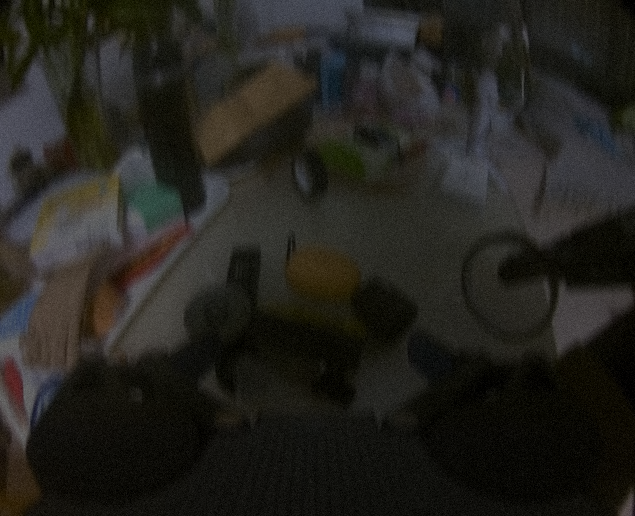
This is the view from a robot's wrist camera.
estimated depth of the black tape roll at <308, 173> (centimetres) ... 36.8
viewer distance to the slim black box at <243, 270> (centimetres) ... 29.3
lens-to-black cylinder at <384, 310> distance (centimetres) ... 23.2
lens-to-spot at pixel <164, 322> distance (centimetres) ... 26.3
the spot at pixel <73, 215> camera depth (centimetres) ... 22.9
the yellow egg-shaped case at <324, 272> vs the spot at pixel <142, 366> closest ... spot at pixel <142, 366>
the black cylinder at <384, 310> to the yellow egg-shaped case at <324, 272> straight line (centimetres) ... 6.2
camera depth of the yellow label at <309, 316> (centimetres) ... 21.5
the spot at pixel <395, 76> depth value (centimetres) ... 58.5
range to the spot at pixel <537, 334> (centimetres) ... 24.7
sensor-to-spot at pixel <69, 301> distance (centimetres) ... 18.3
